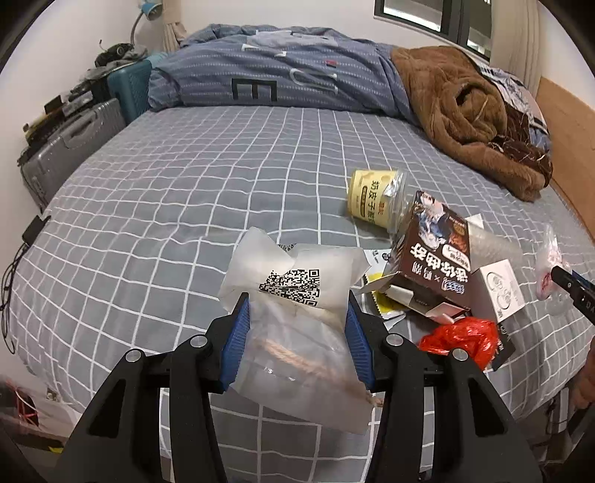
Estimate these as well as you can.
Query: Is the camera more than 6 in away from pixel [298, 235]? Yes or no?
Result: yes
Query: Which is farther away in this picture, pixel [293, 391] or pixel [163, 107]?
Result: pixel [163, 107]
Query: In three-dimensional space, how far apart are pixel [257, 289] and pixel [155, 75]?
Result: 38.8 in
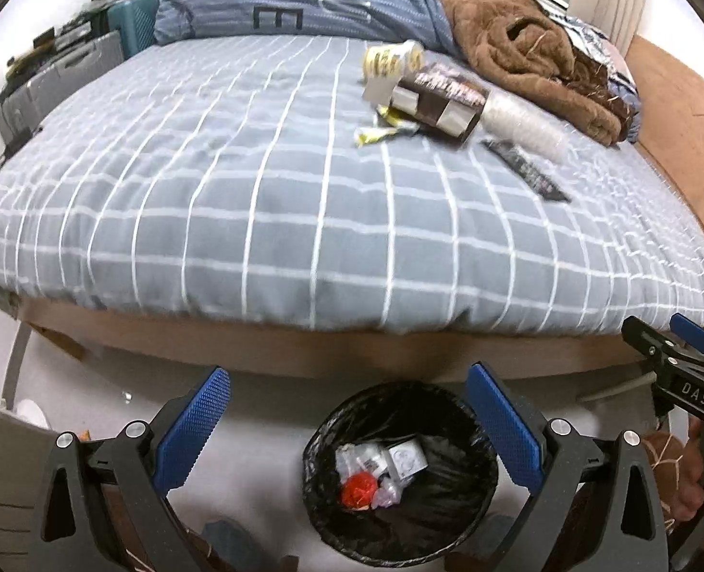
Query: Is the camera more than 5 in away from pixel [505, 152]? Yes or no?
Result: yes
Query: Which is farther away in this picture, pixel [130, 168] or pixel [331, 39]?
Result: pixel [331, 39]
Query: In three-dimensional space, how far apart are pixel [350, 167] and pixel [341, 277]?
Result: 3.6 in
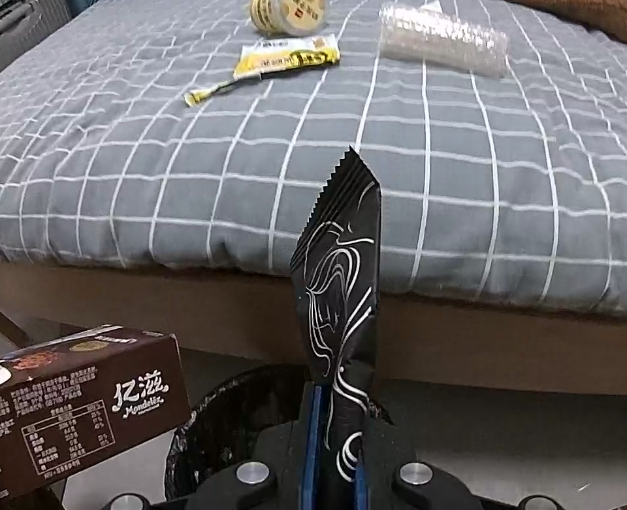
Query: Is the camera more than 22 in away from pixel [416, 298]? Yes or no?
Result: no
Query: Which is farther away in this picture, pixel [184, 267] or pixel [430, 222]?
Result: pixel [184, 267]
Query: In three-dimensional space, how far apart are pixel [430, 222] and pixel [416, 298]?
Result: 3.2 in
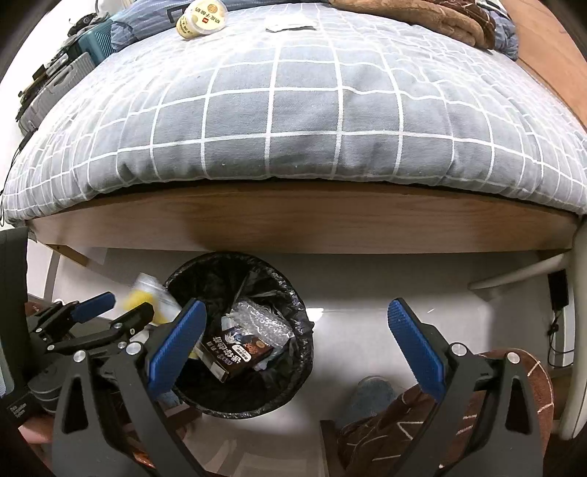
Query: Is the camera more than 10 in away from pixel [309, 94]? Yes or no?
Result: no
Query: Which is farther away in this picture, pixel [357, 264] or pixel [341, 228]?
Result: pixel [357, 264]
Query: In three-dimensional space, how far apart are pixel [357, 264] and pixel [468, 242]?
Result: 13.1 in
